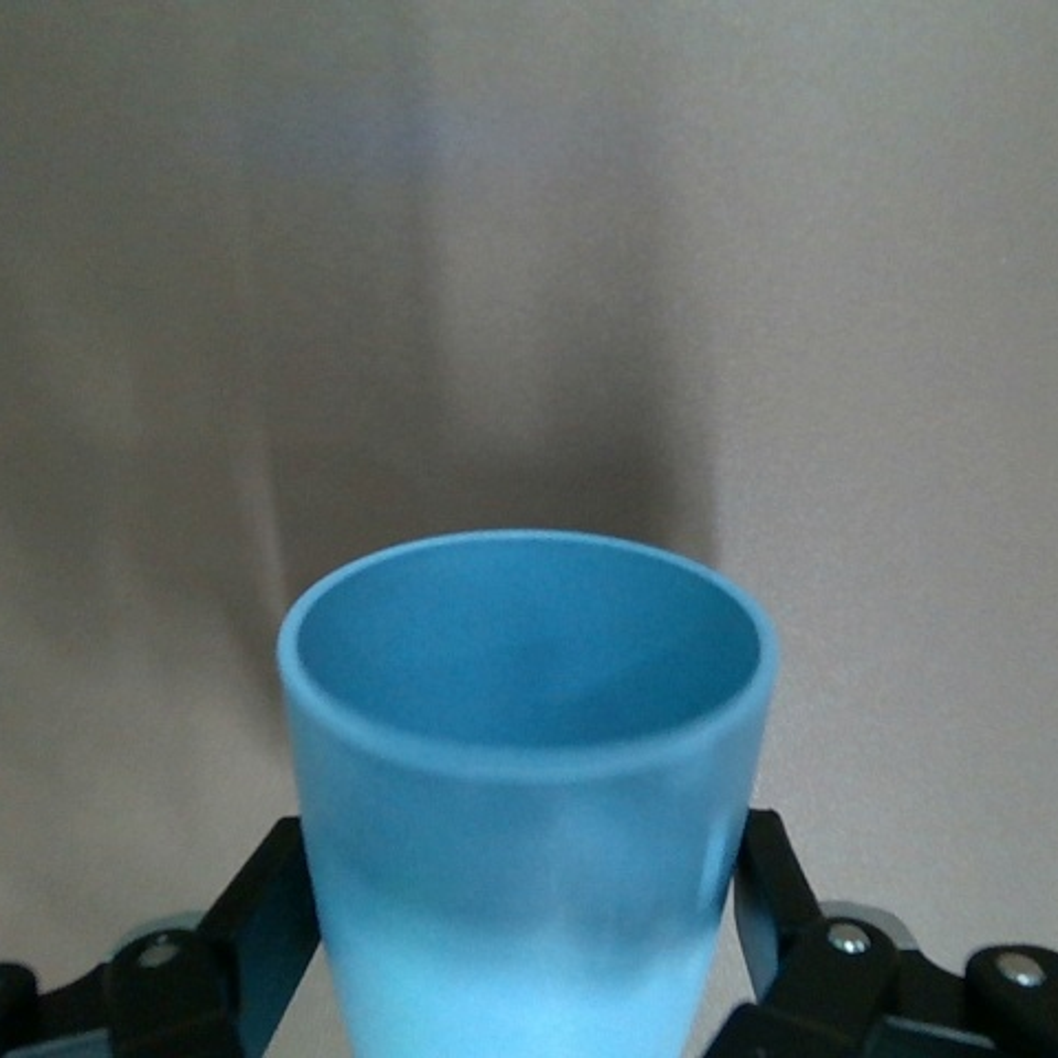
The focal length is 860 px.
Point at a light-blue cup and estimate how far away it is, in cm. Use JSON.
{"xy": [527, 706], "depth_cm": 18.2}
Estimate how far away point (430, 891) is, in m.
0.117
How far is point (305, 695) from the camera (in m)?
0.121
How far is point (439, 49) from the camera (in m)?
0.162
